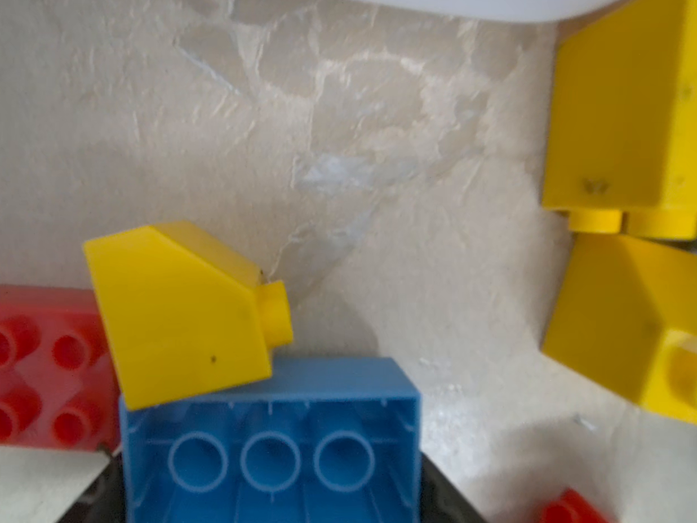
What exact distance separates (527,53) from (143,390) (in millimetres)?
115

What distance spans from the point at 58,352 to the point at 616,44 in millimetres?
133

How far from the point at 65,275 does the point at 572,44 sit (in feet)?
0.451

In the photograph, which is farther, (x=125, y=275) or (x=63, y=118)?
(x=63, y=118)

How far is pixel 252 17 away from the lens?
9.0cm

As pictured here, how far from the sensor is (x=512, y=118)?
10.6 cm

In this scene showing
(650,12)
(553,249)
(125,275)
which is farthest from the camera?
(553,249)

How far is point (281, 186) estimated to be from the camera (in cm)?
9.7

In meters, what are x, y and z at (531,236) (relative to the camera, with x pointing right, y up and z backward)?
(0.046, 0.006, -0.111)

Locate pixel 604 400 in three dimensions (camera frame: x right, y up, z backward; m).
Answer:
(0.067, -0.035, -0.120)

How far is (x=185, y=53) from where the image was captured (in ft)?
0.289

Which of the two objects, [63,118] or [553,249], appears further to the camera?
[553,249]

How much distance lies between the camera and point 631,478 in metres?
0.125

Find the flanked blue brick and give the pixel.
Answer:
(333, 392)

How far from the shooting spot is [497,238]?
4.29 inches

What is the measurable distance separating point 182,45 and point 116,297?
2.45 inches

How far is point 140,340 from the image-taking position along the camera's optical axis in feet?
0.212

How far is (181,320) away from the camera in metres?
0.066
